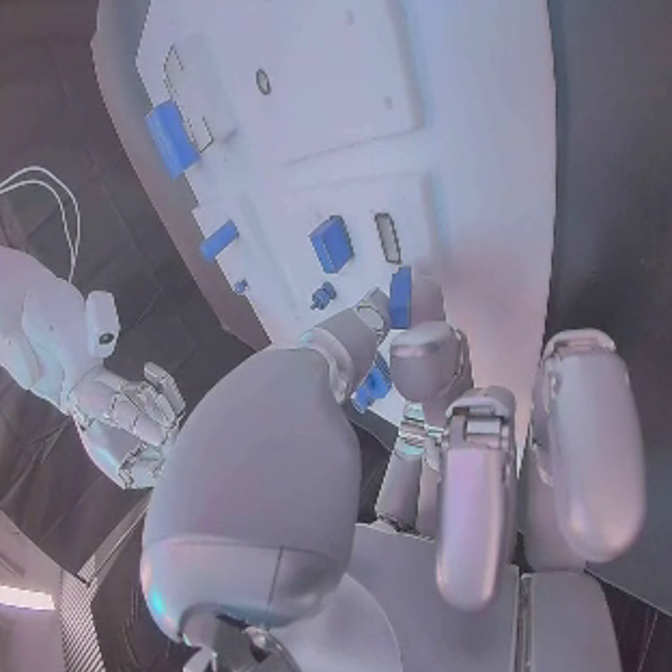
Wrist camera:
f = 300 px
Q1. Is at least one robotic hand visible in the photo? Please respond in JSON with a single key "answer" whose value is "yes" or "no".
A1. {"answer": "yes"}

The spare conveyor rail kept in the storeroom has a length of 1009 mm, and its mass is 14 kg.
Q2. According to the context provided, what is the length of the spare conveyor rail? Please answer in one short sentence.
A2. The length of the spare conveyor rail is 1009 mm.

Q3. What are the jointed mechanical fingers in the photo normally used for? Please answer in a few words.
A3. Grasping and manipulating objects.

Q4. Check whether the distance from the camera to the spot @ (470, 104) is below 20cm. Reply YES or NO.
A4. YES.

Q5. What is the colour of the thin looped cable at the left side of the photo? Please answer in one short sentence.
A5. The thin looped cable is white.

